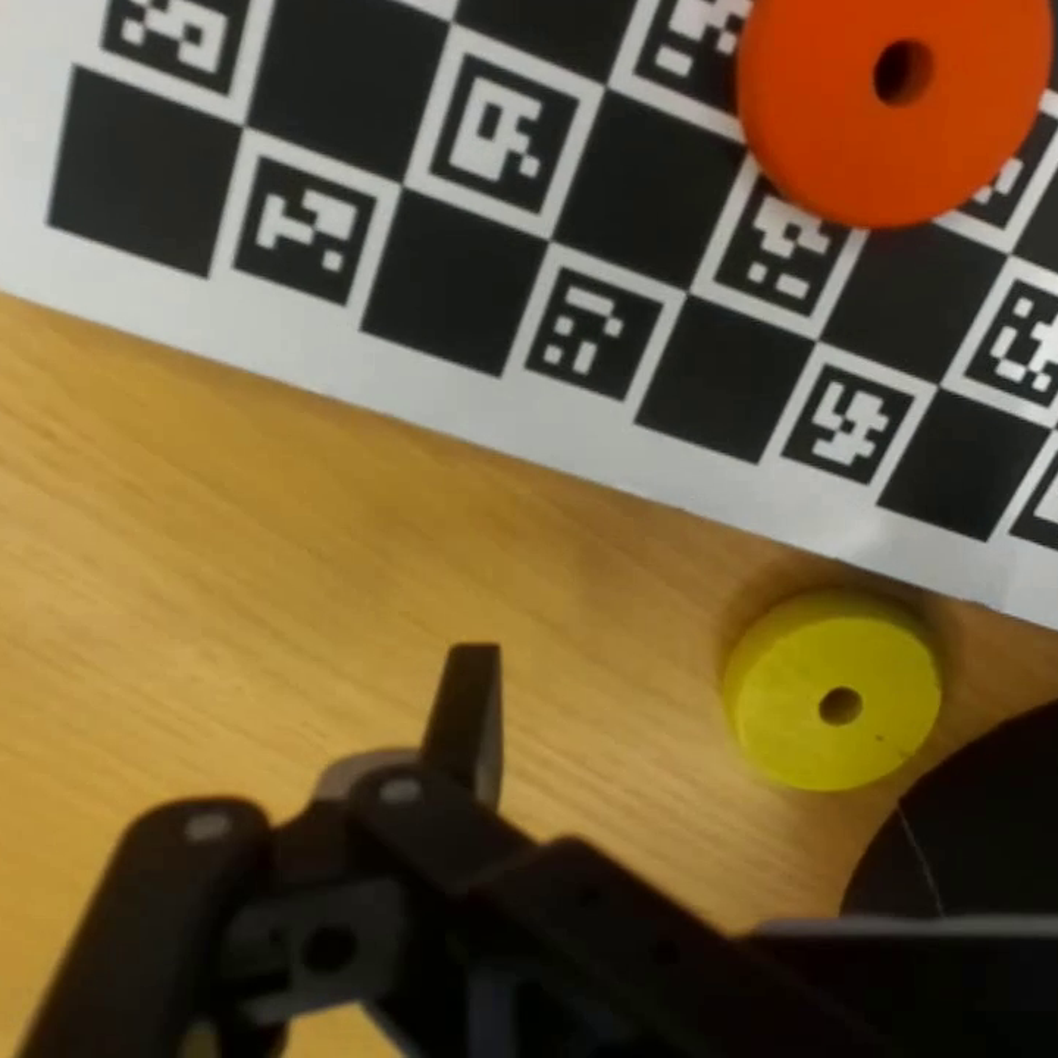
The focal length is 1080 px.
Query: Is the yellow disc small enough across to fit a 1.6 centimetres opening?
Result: No.
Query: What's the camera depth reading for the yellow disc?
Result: 17.7 centimetres.
